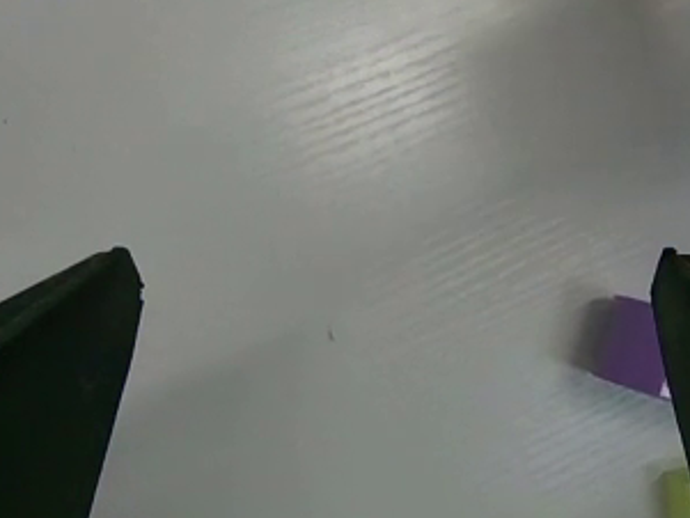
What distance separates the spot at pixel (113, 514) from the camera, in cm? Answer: 32.2 centimetres
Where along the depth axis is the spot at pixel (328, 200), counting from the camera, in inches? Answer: 13.0 inches
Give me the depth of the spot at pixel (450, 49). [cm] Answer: 33.4 centimetres
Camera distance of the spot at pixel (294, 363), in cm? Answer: 33.0 centimetres
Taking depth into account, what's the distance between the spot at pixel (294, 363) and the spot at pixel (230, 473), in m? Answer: 0.043 metres
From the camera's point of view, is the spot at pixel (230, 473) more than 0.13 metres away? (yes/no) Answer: yes
